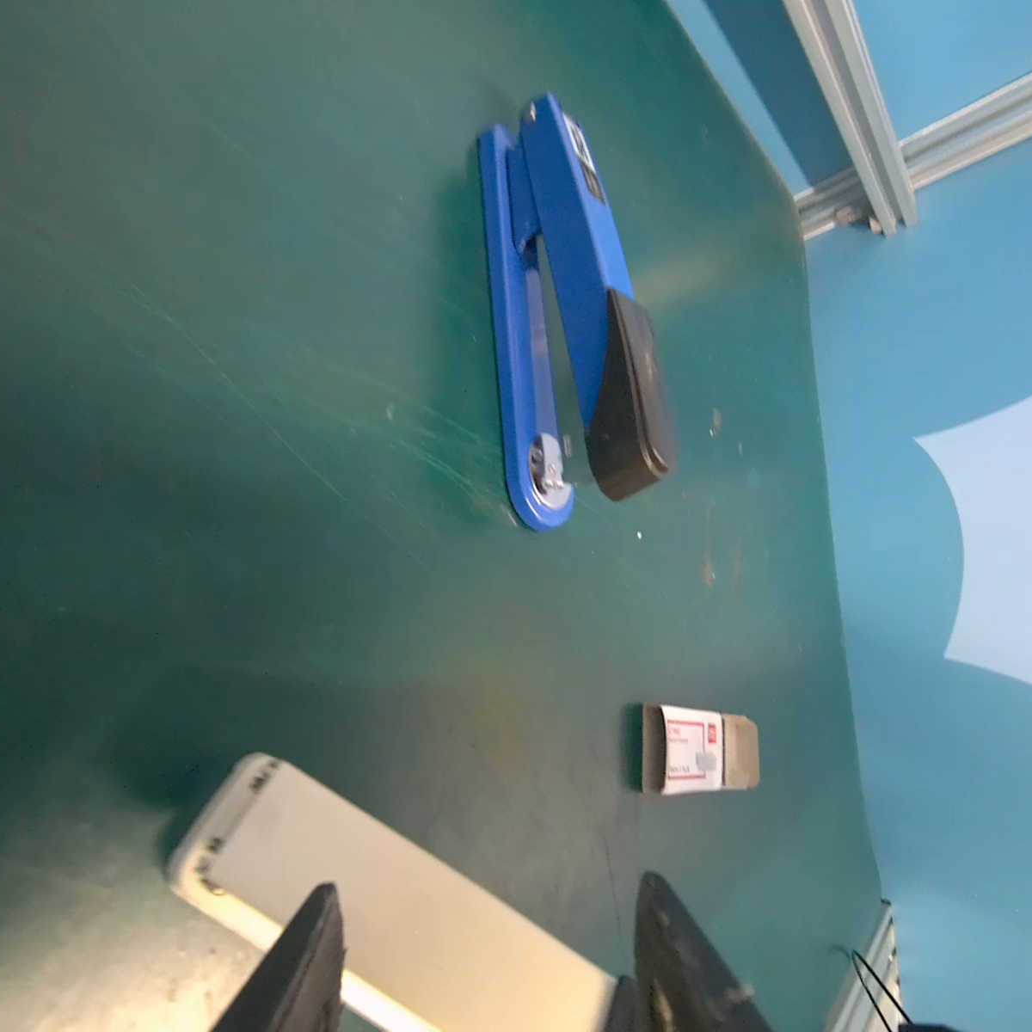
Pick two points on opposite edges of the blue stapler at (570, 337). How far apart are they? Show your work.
Actual span ~ 13.8 cm
Edges: (533, 101), (592, 472)
Apparent span = sqrt((592 - 533)**2 + (472 - 101)**2) = 376 px
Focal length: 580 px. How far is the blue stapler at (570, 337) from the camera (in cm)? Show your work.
Depth = focal length * actual span / apparent span = 580 * 13.8 / 376 = 21.3 cm
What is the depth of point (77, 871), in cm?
11.8
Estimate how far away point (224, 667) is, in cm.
14.3
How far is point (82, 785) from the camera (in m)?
0.120
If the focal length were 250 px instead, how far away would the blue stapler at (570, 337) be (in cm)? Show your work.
Depth = focal length * actual span / apparent span = 250 * 13.8 / 376 = 9.2 cm
